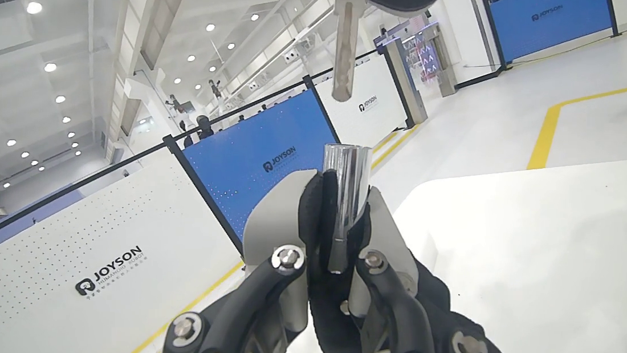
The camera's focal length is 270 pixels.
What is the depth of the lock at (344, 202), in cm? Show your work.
True size ≈ 5.1 cm
Opposite edges: (340, 274), (348, 144)
Size in pixels = √((348 − 340)² + (274 − 144)²) = 130 px
Depth = focal length × true size / size in pixels = 270 × 5.1 / 130 = 10.6 cm
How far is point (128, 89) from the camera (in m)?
4.980
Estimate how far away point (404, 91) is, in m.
3.693
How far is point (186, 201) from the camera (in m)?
2.166
